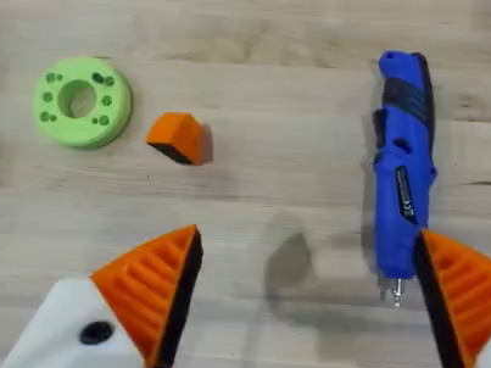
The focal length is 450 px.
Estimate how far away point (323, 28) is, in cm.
43.9
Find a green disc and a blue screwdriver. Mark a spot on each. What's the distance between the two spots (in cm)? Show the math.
Green disc: pixel (82, 77), depth ≈ 42.2 cm
Blue screwdriver: pixel (405, 117), depth ≈ 38.9 cm
Offset in the image plane ≈ 30.1 cm
Depth offset = 42.2 − 38.9 = 3.3 cm
Straight-line distance = √(offset in the image plane² + depth offset²) = √(30.1² + 3.3²) = 30.3 cm
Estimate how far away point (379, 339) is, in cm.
40.9
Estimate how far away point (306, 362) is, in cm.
41.0
